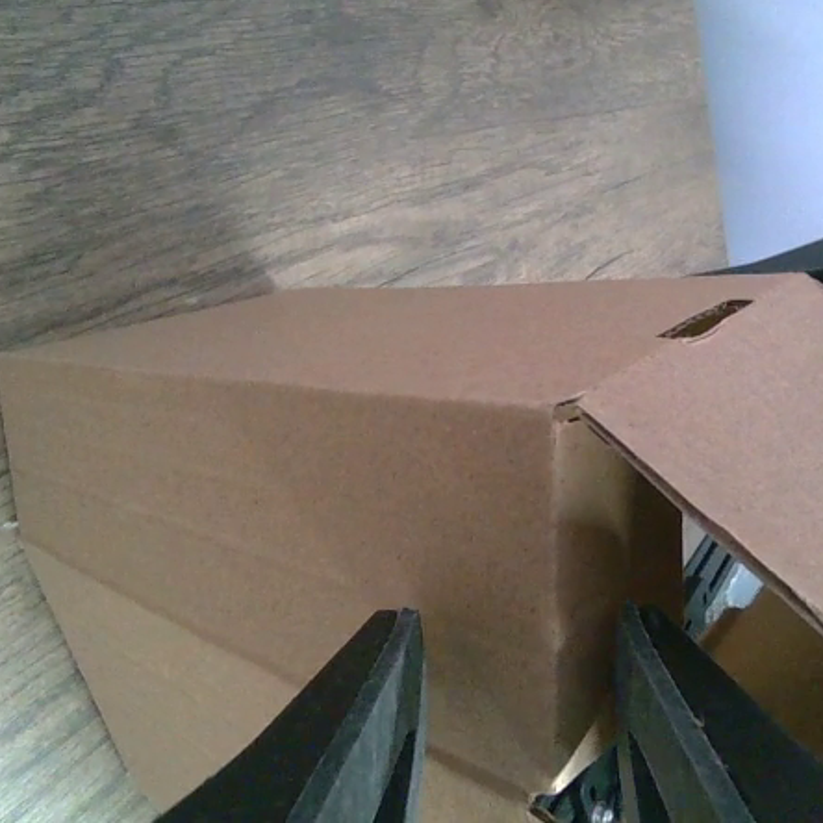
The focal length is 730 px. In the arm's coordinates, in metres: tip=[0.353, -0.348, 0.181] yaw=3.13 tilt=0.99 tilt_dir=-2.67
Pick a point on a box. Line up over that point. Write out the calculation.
Box: at (251, 475)
Spot straight below the gripper: (520, 649)
Offset right in the picture ≈ -0.006 m
Offset up in the picture ≈ 0.019 m
Picture right, in the arm's axes = (cos(yaw), sin(yaw)) = (cos(3.13), sin(3.13)) = (-1.000, 0.012)
Picture up, in the arm's axes = (-sin(yaw), cos(yaw)) = (-0.012, -1.000)
Move = offset right * picture right + offset up * picture up = -0.006 * (-1.000, 0.012) + 0.019 * (-0.012, -1.000) = (0.006, -0.019) m
New position = tip + move = (0.353, -0.348) + (0.006, -0.019) = (0.359, -0.367) m
Length of the move = sqrt(0.006^2 + (-0.019)^2) = 0.01992 m
Lined up to begin with (within 0.02 m)? 0.01992 < 0.02, so yes
